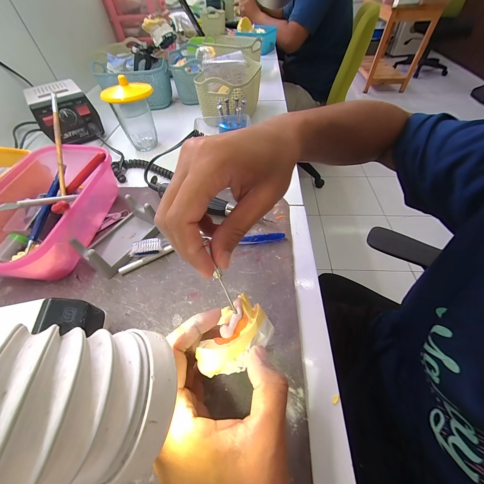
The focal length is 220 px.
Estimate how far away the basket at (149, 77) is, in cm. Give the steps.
Edges: (95, 78), (170, 76)
Real size ≈ 19.3 cm
Size in pixels = √((170 - 95)² + (78 - 76)²) = 75 px
Depth = focal length × real size / size in pixels = 220 × 19.3 / 75 = 56.6 cm
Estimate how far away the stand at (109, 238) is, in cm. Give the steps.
Edges: (157, 196), (89, 264)
Real size ≈ 12.2 cm
Size in pixels = √((157 - 89)² + (264 - 196)²) = 96 px
Depth = focal length × real size / size in pixels = 220 × 12.2 / 96 = 28.0 cm
